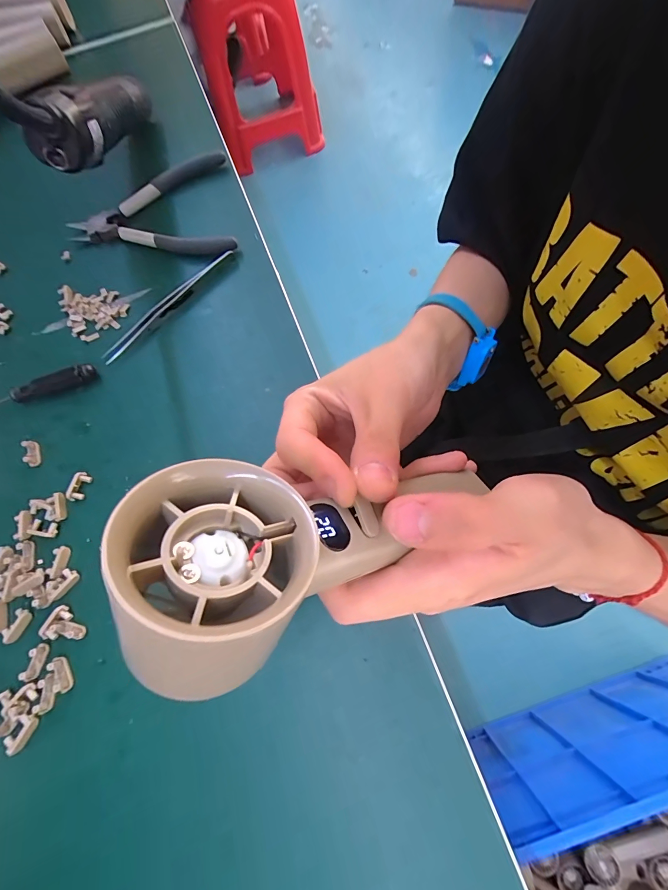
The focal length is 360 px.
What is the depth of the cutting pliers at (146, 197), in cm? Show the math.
Opposite edges: (68, 227), (226, 157)
Actual span across the line of sight ≈ 15.5 cm
Apparent span = √((226 − 68)² + (227 − 157)²) = 173 px
Distance from the camera = focal length × actual span / apparent span = 360 × 15.5 / 173 = 32.3 cm
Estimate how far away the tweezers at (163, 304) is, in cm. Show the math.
Opposite edges: (103, 360), (232, 250)
Actual span across the line of sight ≈ 13.3 cm
Apparent span = √((232 − 103)² + (360 − 250)²) = 170 px
Distance from the camera = focal length × actual span / apparent span = 360 × 13.3 / 170 = 28.2 cm
